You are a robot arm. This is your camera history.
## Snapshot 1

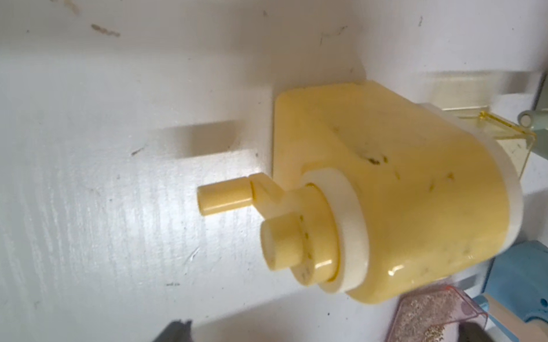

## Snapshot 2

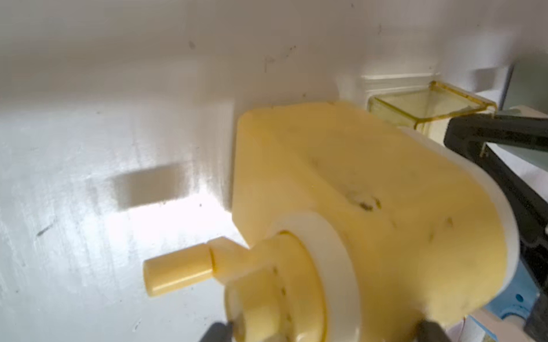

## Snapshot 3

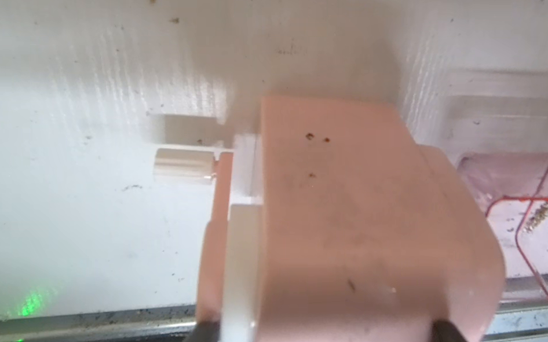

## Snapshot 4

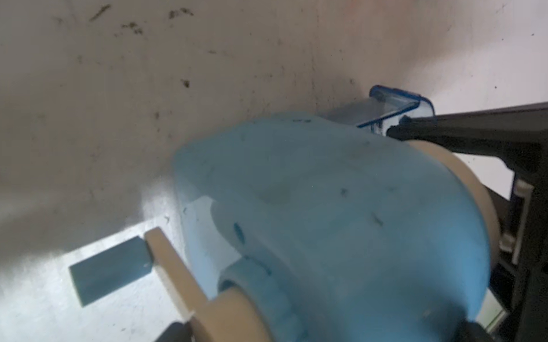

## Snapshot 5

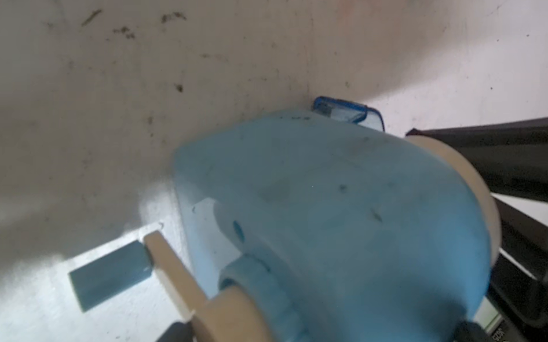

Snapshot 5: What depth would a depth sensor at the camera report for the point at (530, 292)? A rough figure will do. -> ~13cm
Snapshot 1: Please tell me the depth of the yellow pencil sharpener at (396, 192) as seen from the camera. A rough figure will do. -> ~11cm
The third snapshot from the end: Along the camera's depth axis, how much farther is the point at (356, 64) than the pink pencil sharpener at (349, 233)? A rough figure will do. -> ~4cm
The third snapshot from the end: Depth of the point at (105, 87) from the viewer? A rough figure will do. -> ~14cm
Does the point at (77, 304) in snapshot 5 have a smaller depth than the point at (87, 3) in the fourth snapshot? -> no
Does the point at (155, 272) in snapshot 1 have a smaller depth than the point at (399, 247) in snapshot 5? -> no
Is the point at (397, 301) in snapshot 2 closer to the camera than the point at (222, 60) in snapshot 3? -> yes
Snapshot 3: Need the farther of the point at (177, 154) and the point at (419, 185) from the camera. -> the point at (177, 154)
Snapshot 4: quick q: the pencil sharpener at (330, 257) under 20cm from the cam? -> yes
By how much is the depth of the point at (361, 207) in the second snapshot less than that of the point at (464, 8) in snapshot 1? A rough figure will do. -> 8cm
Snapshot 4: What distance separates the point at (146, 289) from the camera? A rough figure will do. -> ~14cm
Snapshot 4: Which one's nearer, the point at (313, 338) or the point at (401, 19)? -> the point at (313, 338)
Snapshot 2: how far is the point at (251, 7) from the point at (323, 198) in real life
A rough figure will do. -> ~6cm
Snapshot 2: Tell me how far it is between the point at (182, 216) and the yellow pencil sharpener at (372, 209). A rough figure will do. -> ~8cm
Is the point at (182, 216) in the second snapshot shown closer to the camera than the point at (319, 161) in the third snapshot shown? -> no
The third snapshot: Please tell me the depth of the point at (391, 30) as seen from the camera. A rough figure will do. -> ~13cm
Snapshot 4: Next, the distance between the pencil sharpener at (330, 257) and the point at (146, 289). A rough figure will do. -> ~8cm
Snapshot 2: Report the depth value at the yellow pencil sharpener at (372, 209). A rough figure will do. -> ~10cm
